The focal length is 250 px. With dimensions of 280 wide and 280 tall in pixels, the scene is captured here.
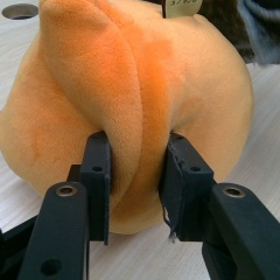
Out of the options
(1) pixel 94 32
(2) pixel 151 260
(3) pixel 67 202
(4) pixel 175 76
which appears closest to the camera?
(3) pixel 67 202

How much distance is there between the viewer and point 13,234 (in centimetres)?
6.1

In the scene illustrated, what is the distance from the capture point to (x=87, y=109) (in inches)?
3.72

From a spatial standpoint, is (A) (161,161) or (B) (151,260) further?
(B) (151,260)

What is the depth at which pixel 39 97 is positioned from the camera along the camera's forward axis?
10.4cm

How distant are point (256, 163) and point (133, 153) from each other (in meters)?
0.153

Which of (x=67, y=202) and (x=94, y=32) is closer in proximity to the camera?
(x=67, y=202)

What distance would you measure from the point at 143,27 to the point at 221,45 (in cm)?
4.2

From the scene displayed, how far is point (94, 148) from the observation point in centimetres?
8.7

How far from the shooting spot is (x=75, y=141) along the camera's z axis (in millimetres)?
103

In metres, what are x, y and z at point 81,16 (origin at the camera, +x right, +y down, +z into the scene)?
(-0.020, -0.042, 0.084)

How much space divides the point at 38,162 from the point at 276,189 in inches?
6.78

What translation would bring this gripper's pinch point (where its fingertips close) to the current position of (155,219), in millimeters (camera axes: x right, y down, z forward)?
(10, 30, 6)

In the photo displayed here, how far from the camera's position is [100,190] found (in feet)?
0.245

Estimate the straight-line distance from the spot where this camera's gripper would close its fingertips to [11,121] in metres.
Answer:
0.062

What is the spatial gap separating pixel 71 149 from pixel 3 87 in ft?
0.556

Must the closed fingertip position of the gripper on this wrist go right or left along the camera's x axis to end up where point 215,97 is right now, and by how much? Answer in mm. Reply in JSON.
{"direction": "right", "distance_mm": 39}

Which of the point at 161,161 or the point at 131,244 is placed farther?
the point at 131,244

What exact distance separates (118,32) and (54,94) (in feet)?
0.116

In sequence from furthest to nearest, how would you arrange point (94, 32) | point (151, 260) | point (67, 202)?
1. point (151, 260)
2. point (94, 32)
3. point (67, 202)

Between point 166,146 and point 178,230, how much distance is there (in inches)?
1.15

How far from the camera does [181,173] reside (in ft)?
0.257

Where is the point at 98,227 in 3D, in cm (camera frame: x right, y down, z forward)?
(-1.3, 2.7, 7.7)

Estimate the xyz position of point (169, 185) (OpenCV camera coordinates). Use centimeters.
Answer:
(1.0, 1.6, 8.9)

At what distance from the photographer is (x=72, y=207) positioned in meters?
0.062

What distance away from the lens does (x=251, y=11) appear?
136mm

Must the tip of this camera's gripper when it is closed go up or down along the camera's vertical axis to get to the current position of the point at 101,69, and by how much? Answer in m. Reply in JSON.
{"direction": "up", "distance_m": 0.032}
